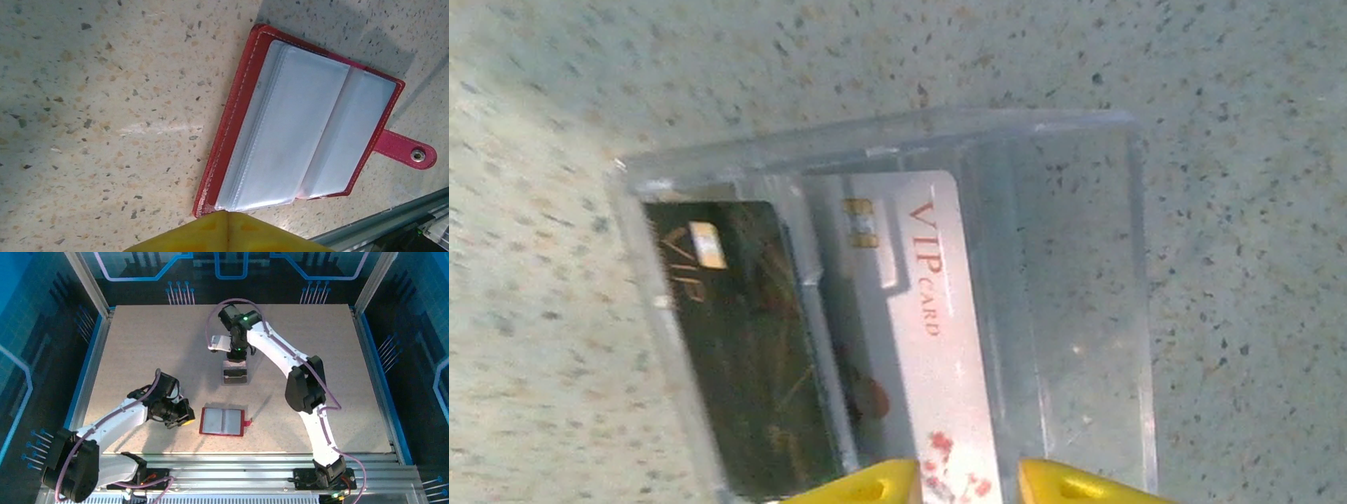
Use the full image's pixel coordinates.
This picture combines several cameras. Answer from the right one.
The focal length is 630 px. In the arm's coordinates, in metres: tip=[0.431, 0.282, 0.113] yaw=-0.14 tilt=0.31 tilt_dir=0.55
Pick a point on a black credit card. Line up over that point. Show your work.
Black credit card: pixel (744, 350)
Where the gripper would land: (915, 354)
Offset right in the image ~ -0.039 m
Offset up in the image ~ -0.002 m
Image right, in the arm's axes = (cos(yaw), sin(yaw)) = (cos(-0.14), sin(-0.14)) = (0.990, -0.140)
Image up, in the arm's axes = (-sin(yaw), cos(yaw)) = (0.140, 0.990)
Move = offset right * image right + offset up * image up = -0.039 * (0.990, -0.140) + (-0.002) * (0.140, 0.990) = (-0.039, 0.003) m
Goal = tip + move = (0.431, 0.282) + (-0.039, 0.003) = (0.392, 0.285) m
Distance to move = sqrt((-0.039)**2 + 0.003**2) = 0.039 m
Lined up to begin with (within 0.02 m)? 0.039 >= 0.02, so no
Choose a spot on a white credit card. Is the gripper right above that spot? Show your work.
White credit card: pixel (913, 332)
Where the gripper would land: (915, 354)
Offset right in the image ~ 0.000 m
Offset up in the image ~ 0.005 m
Image right, in the arm's axes = (cos(yaw), sin(yaw)) = (cos(-0.14), sin(-0.14)) = (0.990, -0.140)
Image up, in the arm's axes = (-sin(yaw), cos(yaw)) = (0.140, 0.990)
Move = offset right * image right + offset up * image up = 0.000 * (0.990, -0.140) + 0.005 * (0.140, 0.990) = (0.001, 0.005) m
Goal = tip + move = (0.431, 0.282) + (0.001, 0.005) = (0.432, 0.287) m
Distance to move = sqrt(0.001**2 + 0.005**2) = 0.005 m
Lined up (within 0.02 m)? 0.005 < 0.02, so yes
